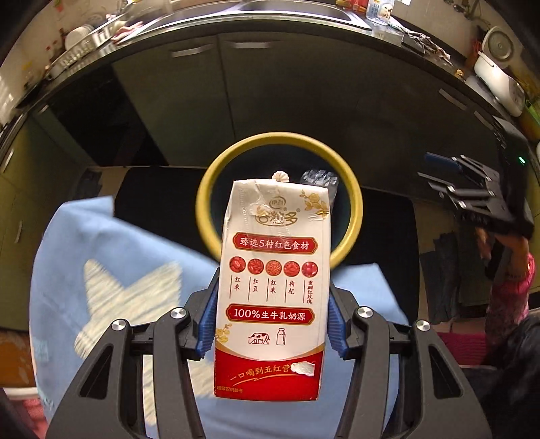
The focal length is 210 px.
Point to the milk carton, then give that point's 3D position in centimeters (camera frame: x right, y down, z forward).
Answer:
(272, 287), at (0.2, 2.9, 8.9)

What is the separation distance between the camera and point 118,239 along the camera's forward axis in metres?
0.21

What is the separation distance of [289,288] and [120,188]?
4.307 ft

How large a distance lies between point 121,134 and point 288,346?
3.510 ft

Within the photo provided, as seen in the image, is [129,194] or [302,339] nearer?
[302,339]

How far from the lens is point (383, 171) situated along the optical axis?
803mm

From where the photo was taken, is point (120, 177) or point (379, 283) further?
point (120, 177)

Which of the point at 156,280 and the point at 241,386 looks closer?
the point at 241,386

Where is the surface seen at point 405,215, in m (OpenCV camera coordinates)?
(0.754, -0.043, 0.954)

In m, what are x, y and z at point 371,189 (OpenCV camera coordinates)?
(0.546, -0.176, 0.994)

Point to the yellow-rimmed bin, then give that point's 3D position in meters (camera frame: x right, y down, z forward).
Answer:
(351, 189), at (0.122, -0.049, 0.284)

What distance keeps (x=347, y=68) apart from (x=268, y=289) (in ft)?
1.91

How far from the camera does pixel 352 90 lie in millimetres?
473

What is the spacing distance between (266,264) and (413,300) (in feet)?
3.56

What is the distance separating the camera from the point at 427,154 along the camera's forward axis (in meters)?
0.21

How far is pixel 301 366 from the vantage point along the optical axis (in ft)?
0.25

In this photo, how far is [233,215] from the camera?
99 millimetres

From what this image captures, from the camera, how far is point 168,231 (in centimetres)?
91.4

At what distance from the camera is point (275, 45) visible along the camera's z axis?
0.38 m
